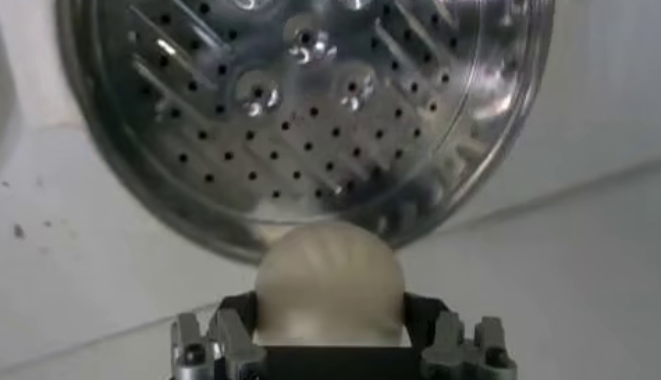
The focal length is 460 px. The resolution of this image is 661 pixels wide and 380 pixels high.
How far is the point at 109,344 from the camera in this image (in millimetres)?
494

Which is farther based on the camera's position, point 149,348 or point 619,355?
point 149,348

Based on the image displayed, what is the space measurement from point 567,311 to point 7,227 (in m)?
0.568

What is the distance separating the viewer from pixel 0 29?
39.1 centimetres

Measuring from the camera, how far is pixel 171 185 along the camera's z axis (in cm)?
32.4

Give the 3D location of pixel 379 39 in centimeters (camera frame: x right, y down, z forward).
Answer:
(3.5, -11.0, 33.9)

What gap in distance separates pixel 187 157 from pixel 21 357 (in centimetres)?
36.6

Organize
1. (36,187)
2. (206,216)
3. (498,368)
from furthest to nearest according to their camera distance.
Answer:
(36,187) > (206,216) > (498,368)

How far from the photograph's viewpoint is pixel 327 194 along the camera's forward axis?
14.47 inches

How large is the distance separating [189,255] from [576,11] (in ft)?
1.705

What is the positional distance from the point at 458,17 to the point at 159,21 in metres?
0.214

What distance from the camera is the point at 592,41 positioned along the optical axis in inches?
21.59

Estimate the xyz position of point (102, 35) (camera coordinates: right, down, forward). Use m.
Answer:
(-0.148, -0.100, 0.288)

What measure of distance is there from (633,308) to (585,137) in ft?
0.778

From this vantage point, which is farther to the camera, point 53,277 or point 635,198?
point 635,198

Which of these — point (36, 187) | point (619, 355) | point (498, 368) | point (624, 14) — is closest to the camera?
point (498, 368)

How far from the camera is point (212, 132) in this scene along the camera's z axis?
13.09 inches

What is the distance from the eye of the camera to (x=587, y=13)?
53.4cm

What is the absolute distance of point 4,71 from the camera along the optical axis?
15.82 inches

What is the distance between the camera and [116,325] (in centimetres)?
51.6

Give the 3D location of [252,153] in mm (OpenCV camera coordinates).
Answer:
(-60, -27, 345)

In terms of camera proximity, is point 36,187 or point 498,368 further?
point 36,187

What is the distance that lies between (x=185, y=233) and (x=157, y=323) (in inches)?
11.68
